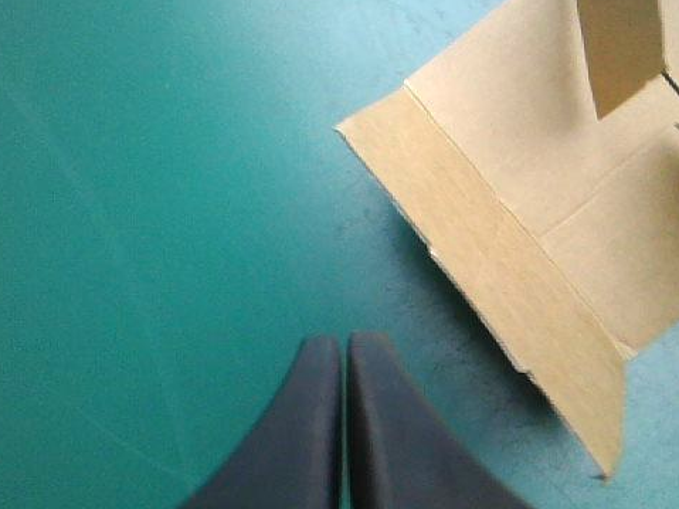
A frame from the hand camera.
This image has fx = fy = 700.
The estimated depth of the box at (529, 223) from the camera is 361 millimetres.
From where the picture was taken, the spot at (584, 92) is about 364 millimetres away.
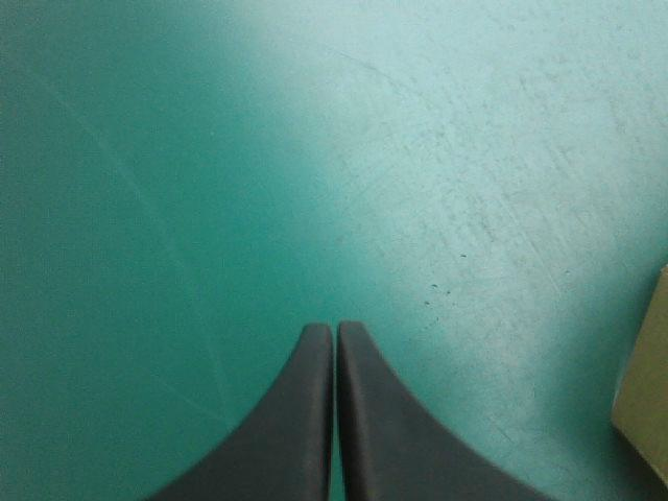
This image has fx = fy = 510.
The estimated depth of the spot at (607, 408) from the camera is 334 millimetres.
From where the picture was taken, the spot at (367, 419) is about 78 millimetres away.
